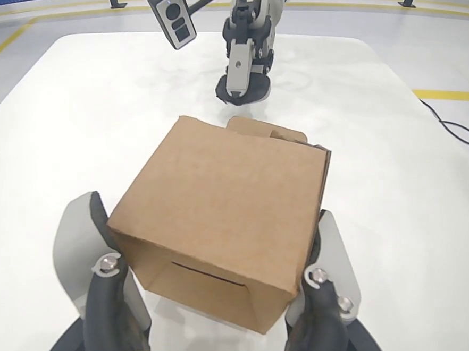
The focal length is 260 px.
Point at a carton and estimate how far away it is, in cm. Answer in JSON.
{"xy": [219, 211], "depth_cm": 10.3}
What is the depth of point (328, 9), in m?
2.326
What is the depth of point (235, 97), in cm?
28.3
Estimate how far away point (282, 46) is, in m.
0.446
